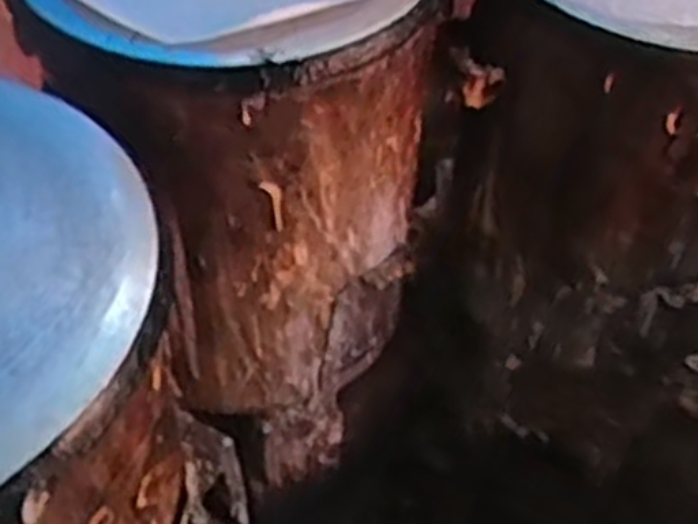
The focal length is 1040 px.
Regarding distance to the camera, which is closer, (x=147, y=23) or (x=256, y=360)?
(x=147, y=23)

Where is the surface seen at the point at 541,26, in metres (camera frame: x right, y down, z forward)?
(0.176, -0.215, 0.929)

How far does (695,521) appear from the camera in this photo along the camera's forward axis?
133.1 cm

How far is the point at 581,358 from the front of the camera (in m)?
1.209

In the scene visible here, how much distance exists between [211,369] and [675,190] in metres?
0.517

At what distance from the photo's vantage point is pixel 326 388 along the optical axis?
47.04 inches

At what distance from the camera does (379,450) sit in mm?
1399

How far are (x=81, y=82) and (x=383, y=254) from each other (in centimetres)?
36.9

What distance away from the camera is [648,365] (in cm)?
120.8

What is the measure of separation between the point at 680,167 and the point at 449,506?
0.652 meters

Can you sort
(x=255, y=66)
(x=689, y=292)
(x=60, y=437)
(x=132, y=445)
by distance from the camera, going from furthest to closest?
(x=689, y=292) > (x=255, y=66) > (x=132, y=445) > (x=60, y=437)

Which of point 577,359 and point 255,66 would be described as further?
point 577,359

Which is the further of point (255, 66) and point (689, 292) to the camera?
point (689, 292)

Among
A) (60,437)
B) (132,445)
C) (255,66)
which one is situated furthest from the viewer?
(255,66)

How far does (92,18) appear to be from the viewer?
0.832m

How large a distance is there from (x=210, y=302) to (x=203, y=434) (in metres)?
0.145

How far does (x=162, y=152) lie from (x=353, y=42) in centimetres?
19.1

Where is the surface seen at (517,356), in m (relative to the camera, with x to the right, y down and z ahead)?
(0.203, 0.114, 1.251)

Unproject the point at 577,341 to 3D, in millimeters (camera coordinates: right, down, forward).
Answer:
(263, 92, 1190)

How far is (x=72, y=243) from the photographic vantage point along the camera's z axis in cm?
67.2

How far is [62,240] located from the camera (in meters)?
0.672

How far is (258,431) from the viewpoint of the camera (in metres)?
1.205

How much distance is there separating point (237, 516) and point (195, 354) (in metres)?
0.232
